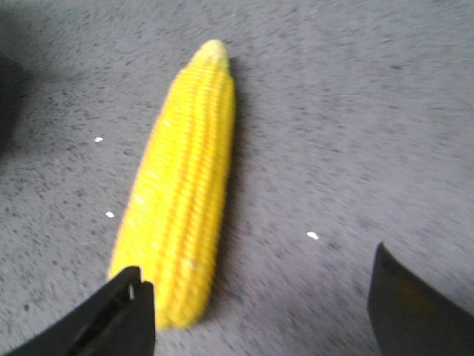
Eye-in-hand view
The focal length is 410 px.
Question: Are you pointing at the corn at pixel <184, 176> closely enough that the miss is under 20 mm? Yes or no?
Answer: no

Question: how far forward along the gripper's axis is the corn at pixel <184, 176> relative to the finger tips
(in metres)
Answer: 0.105 m

